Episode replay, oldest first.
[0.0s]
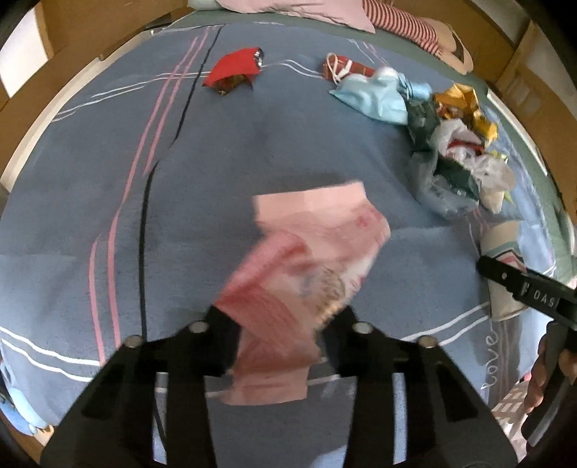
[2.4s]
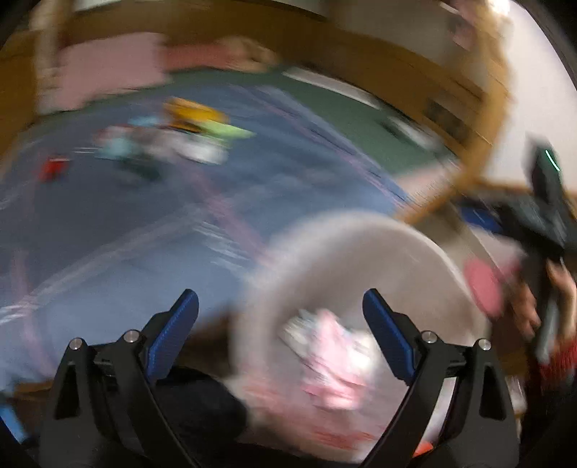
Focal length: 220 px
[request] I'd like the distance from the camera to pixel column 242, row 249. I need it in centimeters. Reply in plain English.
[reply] Its depth is about 27.7cm.
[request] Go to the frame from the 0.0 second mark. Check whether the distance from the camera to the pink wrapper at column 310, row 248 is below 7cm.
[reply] no
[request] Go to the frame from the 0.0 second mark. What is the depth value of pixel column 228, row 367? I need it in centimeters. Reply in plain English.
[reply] Its depth is about 6.9cm.
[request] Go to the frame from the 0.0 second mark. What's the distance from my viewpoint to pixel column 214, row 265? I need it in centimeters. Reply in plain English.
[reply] It's about 12.6cm away.
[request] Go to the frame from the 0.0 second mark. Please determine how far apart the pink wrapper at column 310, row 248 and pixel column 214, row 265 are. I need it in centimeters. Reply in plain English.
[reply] They're about 6.0cm apart.
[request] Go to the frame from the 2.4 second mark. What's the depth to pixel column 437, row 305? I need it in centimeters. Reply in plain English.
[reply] I'd estimate 22.8cm.
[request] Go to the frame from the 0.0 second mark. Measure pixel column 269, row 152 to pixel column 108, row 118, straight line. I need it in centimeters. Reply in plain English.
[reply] My estimate is 19.4cm.
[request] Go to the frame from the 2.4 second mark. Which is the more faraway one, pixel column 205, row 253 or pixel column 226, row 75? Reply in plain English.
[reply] Pixel column 226, row 75 sits farther back.
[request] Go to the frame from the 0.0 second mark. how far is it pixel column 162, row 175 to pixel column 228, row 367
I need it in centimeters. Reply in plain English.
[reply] Roughly 13.8cm in a straight line.
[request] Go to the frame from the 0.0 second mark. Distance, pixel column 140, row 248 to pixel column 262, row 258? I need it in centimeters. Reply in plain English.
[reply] Best guess: 8.6cm.
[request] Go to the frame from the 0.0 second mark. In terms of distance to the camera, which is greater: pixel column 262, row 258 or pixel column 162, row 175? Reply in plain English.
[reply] Pixel column 162, row 175, I'd say.
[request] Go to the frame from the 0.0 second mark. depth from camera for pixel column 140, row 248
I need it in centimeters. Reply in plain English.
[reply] Depth: 12.2cm.
